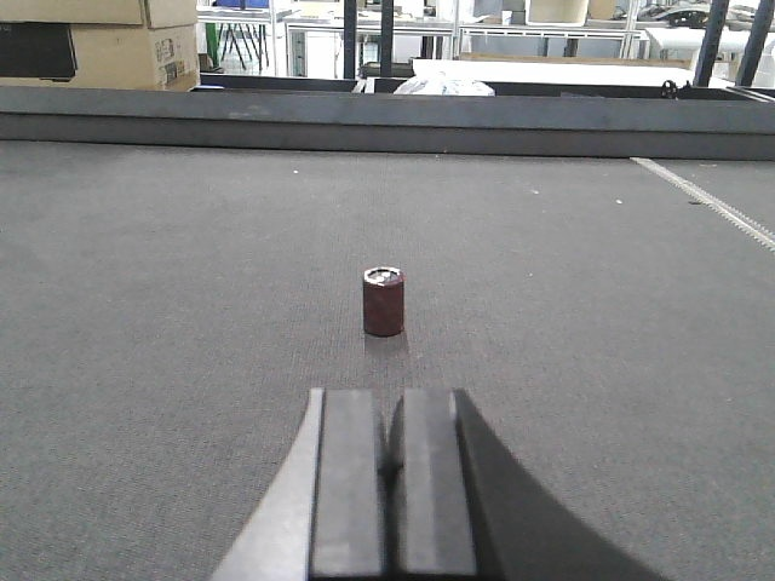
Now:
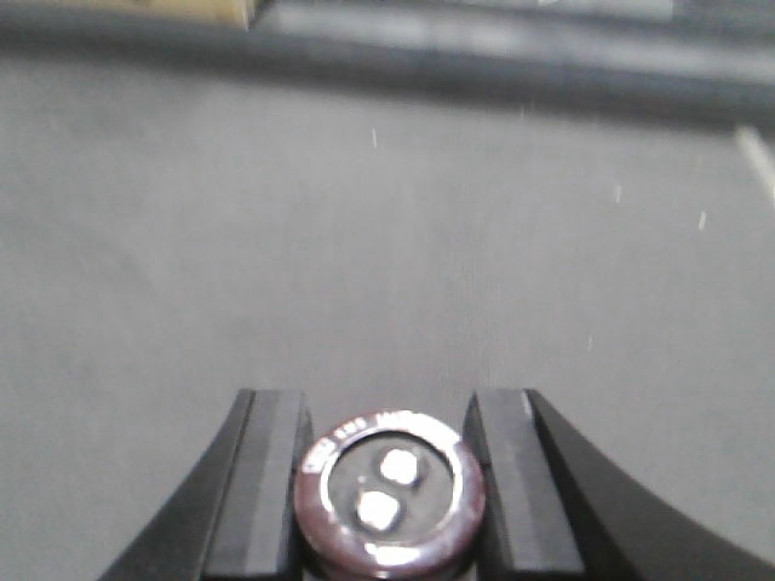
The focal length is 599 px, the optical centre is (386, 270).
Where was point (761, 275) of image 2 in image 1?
[686, 230]
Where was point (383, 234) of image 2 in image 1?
[307, 226]
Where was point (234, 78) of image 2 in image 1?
[152, 145]
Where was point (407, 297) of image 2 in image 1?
[336, 262]
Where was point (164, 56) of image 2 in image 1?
[80, 131]
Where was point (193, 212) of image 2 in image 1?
[100, 219]
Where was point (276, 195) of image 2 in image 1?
[193, 209]
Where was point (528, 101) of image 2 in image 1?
[440, 145]
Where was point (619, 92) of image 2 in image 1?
[521, 127]
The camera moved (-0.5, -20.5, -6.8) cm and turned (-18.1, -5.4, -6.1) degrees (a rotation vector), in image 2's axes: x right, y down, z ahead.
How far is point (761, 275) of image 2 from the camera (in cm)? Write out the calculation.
Same point in image 1: (686, 230)
Lens distortion: small
With the camera's turn undone = (686, 230) rotated by (18.1, 5.4, 6.1) degrees = (798, 62)
Parallax in y = 62 − 275 = -213 px
Pixels from centre = 62 − 270 = -208 px
Depth = (focal length × move down − pixels from centre × move ahead) ÷ parallax = (599 × (-20.5) − (-208) × (-6.8)) ÷ (-213) = (-12279.5 − 1414.4) ÷ (-213) = -13693.9 ÷ (-213) = 64.3 cm
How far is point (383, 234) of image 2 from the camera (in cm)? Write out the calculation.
Same point in image 1: (307, 226)
Lens distortion: small
With the camera's turn undone = (307, 226) rotated by (18.1, 5.4, 6.1) degrees = (376, 20)
Parallax in y = 20 − 234 = -214 px
Pixels from centre = 20 − 270 = -250 px
Depth = (focal length × move down − pixels from centre × move ahead) ÷ parallax = (599 × (-20.5) − (-250) × (-6.8)) ÷ (-214) = (-12279.5 − 1700) ÷ (-214) = -13979.5 ÷ (-214) = 65.3 cm
